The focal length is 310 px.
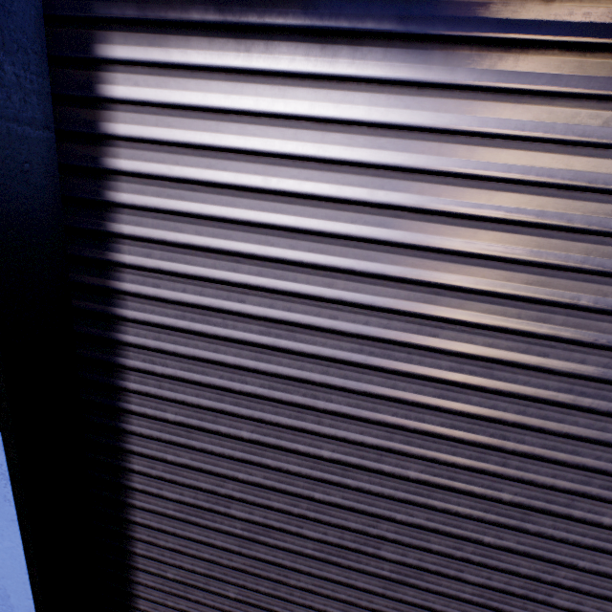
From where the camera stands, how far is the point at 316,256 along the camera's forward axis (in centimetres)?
128

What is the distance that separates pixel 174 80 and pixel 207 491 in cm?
201

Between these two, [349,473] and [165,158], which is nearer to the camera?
[165,158]

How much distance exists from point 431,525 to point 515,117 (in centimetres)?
181

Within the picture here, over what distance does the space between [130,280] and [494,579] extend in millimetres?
2351

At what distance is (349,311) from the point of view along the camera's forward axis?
1314 mm

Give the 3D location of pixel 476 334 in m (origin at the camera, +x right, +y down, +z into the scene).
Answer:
(0.70, 0.11, 1.25)

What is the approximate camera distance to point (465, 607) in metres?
1.64

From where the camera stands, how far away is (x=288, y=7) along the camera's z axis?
1.06m

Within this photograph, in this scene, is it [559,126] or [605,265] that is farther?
[605,265]

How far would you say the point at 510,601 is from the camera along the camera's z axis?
1573 mm

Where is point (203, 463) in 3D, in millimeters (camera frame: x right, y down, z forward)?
(-568, 869, 1690)

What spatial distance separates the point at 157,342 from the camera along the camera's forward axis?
5.03 feet

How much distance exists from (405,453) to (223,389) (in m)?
0.94

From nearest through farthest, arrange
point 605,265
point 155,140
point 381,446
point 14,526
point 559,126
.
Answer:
point 559,126, point 605,265, point 155,140, point 381,446, point 14,526

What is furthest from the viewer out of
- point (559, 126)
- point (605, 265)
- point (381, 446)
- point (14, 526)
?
point (14, 526)

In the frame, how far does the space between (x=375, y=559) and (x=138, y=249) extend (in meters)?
2.02

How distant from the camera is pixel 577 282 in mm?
1133

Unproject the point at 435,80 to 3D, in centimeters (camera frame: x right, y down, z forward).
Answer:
(44, -77, 105)

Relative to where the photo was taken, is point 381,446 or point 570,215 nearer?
point 570,215

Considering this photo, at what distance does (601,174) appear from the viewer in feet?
3.39

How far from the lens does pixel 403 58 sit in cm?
105

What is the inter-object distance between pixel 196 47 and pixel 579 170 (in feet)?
4.72
